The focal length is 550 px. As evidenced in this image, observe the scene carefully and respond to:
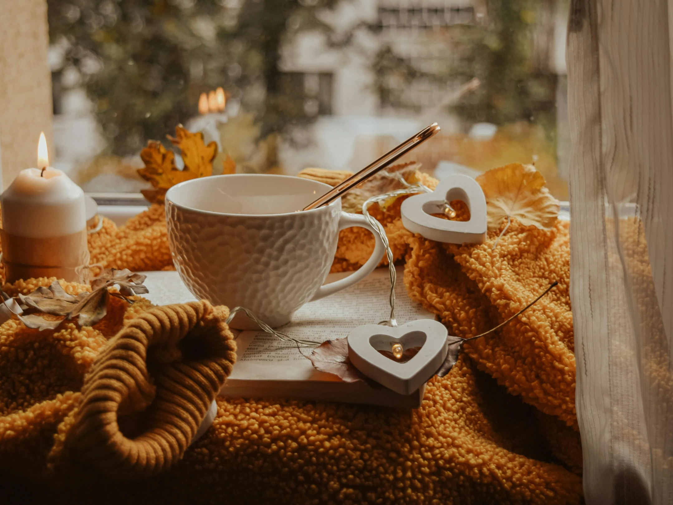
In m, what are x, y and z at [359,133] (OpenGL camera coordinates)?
(0.04, 0.22, -1.02)

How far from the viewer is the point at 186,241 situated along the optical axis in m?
0.47

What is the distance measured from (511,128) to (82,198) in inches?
27.9

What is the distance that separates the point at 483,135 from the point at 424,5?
0.79ft

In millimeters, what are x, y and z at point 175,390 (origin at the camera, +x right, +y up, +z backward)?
(-103, -88, -348)

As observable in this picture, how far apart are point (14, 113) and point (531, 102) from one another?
0.93 metres

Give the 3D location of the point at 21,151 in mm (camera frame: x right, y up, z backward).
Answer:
(-598, 191, -1031)

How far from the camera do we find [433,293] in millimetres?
554

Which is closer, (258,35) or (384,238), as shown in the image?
(384,238)

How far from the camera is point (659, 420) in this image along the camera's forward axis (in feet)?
1.25

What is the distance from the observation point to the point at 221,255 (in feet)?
1.51

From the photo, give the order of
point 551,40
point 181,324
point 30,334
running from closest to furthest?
point 181,324 → point 30,334 → point 551,40

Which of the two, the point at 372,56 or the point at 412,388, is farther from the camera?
the point at 372,56

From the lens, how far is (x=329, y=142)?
1039mm

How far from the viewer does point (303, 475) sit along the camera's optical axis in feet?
1.29

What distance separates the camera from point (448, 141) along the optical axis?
99cm

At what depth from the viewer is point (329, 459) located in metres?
0.40

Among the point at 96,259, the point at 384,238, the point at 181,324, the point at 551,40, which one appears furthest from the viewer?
the point at 551,40

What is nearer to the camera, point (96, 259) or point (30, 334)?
point (30, 334)

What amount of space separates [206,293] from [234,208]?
12 centimetres

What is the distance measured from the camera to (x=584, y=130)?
0.38 metres

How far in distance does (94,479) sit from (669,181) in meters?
0.42

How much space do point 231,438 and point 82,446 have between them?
0.42 feet
